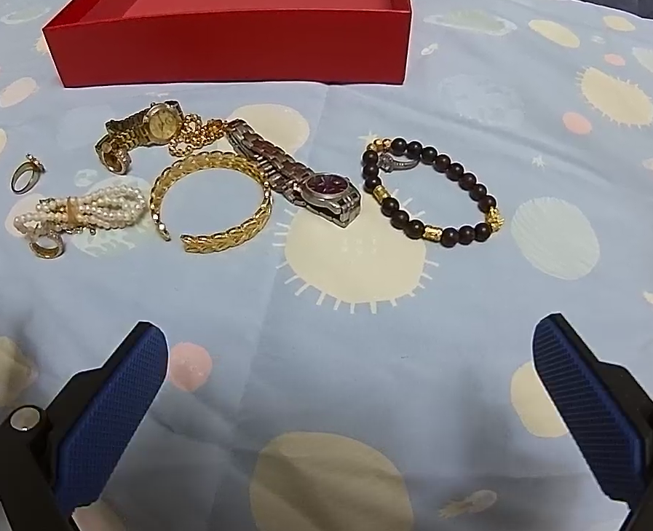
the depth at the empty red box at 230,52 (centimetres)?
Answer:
23.9 centimetres or so.
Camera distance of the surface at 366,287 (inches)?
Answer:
Looks like 7.1 inches.
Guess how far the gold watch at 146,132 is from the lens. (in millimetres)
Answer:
Close to 222 millimetres.
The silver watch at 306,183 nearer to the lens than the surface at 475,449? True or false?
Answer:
False
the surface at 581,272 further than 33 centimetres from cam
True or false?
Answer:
False
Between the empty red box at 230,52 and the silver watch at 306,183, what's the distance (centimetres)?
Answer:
The distance is about 10.6 centimetres.
